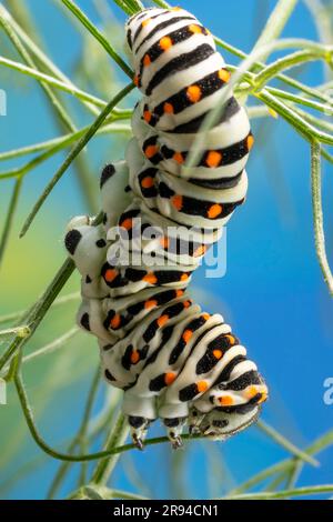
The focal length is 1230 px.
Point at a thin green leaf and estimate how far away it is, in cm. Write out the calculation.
Location: (74, 156)
Edge pixels: (20, 237), (130, 83)
Size in the image = √((130 - 20)² + (237 - 83)²) = 189 px
True size ≈ 1.5 cm
Distance from the camera = focal length × true size / size in the image = 1230 × 1.5 / 189 = 9.8 cm
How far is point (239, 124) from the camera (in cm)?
10.1
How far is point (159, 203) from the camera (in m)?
0.107
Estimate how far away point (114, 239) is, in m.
0.111
